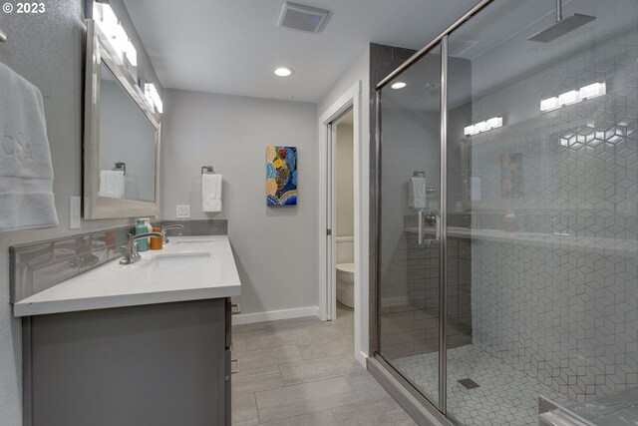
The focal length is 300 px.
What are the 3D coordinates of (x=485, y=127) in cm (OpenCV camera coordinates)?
(119, -61, 214)

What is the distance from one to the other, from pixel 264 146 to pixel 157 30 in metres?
1.33

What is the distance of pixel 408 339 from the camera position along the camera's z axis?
2.02 m

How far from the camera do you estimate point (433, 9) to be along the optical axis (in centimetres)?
176

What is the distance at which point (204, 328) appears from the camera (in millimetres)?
968

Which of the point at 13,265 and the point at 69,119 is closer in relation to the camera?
the point at 13,265

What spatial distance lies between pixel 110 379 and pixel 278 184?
2.31m

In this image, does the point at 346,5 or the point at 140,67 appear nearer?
the point at 346,5

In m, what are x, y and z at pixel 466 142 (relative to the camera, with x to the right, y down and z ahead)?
(0.98, -0.47, 2.01)

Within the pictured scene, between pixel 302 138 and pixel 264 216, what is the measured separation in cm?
92

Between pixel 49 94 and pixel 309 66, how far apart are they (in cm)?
182

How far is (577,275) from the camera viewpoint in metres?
1.74

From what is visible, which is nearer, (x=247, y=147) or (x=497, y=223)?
(x=497, y=223)

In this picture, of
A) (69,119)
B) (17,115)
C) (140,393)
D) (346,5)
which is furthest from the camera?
(346,5)

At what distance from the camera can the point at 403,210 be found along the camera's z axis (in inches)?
81.4

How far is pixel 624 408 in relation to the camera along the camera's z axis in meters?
0.75

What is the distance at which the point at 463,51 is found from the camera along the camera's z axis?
6.65ft

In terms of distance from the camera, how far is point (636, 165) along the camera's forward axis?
1.45 m

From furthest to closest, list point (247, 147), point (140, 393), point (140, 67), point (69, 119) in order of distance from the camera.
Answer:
1. point (247, 147)
2. point (140, 67)
3. point (69, 119)
4. point (140, 393)

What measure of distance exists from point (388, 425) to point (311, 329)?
131 centimetres

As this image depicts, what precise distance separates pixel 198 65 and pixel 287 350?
2.38 m

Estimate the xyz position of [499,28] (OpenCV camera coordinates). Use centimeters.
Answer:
(113, -115, 187)

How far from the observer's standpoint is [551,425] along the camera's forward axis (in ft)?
2.23
